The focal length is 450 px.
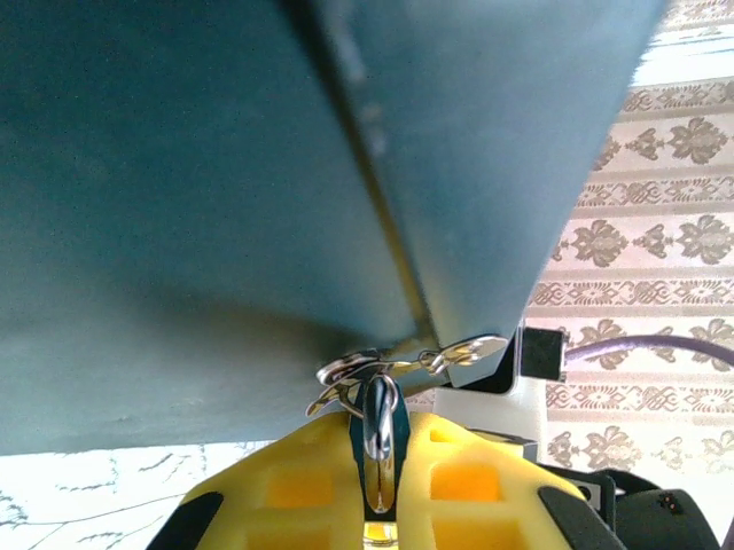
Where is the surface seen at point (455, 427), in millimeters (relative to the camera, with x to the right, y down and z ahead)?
(16, 29, 84)

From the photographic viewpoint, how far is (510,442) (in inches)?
5.36

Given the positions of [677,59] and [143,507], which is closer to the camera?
[143,507]

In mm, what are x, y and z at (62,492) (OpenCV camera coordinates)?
(-82, 58, 118)

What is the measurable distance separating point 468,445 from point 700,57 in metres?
0.765

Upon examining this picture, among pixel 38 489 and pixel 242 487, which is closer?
pixel 242 487

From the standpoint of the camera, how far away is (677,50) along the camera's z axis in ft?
2.010

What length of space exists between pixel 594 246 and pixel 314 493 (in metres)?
0.650

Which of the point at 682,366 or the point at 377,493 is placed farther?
the point at 682,366

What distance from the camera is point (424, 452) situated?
75 mm

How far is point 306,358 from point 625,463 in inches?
25.82

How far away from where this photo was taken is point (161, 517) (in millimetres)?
155

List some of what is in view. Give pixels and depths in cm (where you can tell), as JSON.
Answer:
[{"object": "blue night-sky tin", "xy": [208, 172]}, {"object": "padlock", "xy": [381, 445], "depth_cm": 7.2}]

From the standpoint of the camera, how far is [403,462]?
72 mm

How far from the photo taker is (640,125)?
0.640 m

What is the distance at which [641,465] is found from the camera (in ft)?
1.898

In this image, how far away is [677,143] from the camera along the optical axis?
0.626m

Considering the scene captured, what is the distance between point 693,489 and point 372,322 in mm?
693
